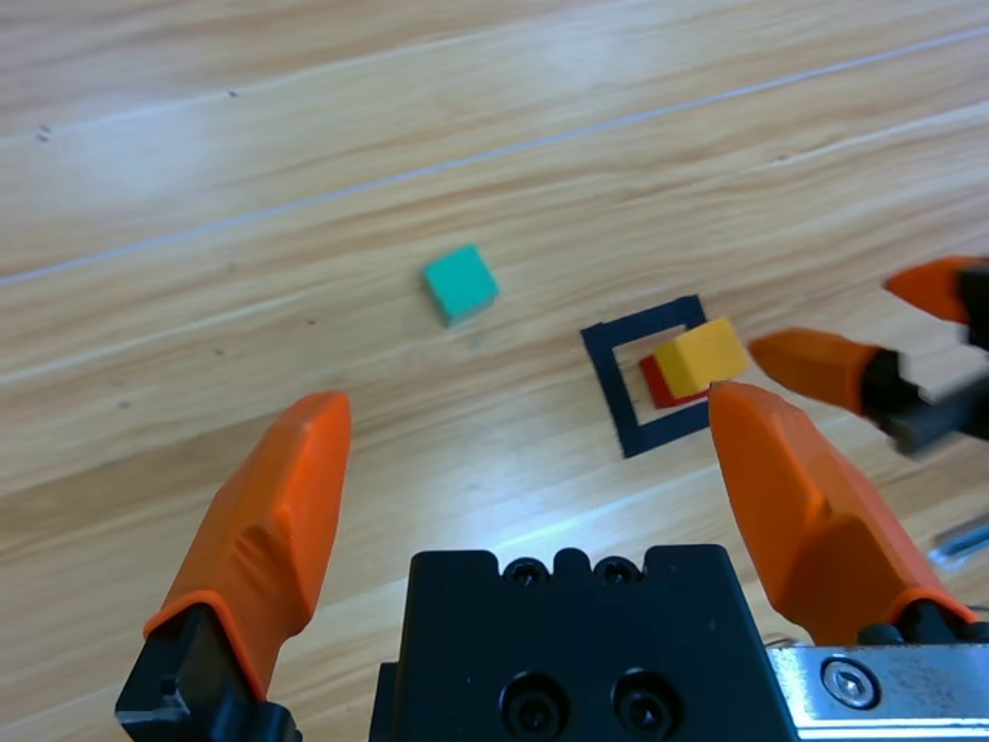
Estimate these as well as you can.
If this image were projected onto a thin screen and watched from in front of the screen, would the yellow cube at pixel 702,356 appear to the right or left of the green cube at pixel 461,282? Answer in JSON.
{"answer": "right"}
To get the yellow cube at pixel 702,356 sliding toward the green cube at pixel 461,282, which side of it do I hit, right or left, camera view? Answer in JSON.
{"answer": "right"}
